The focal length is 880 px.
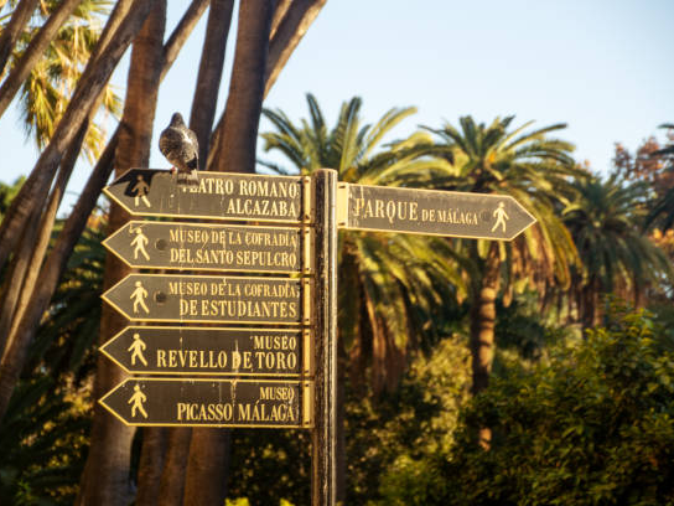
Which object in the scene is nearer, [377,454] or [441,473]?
[441,473]

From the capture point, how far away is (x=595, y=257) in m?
29.1

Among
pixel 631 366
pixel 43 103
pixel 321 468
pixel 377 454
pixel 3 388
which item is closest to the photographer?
pixel 321 468

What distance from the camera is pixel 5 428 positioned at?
52.7 ft

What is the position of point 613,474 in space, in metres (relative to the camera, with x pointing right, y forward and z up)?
(2.41, 7.69, -1.92)

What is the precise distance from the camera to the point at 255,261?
171 inches

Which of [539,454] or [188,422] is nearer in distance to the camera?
[188,422]

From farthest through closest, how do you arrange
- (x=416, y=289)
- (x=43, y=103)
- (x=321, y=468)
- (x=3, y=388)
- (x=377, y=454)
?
(x=377, y=454)
(x=416, y=289)
(x=43, y=103)
(x=3, y=388)
(x=321, y=468)

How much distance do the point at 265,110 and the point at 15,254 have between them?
12248 mm

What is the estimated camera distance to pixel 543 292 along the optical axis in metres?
28.6

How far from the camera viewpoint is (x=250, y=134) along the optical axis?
29.1 feet

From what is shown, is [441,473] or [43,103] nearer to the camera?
[441,473]

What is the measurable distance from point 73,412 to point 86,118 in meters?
18.3

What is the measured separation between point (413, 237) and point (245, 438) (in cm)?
1012

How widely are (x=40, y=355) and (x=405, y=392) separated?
12.7 m

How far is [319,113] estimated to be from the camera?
22.5 m

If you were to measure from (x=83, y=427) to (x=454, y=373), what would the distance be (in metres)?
15.7

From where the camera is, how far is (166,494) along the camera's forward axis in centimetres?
940

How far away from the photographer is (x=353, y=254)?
20847 millimetres

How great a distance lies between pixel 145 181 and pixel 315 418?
4.63 feet

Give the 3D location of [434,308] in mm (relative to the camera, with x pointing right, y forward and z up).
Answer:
(2484, 22549, -1408)

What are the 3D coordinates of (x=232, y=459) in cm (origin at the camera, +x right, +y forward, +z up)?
(-324, 2724, -638)

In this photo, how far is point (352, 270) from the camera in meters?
20.9
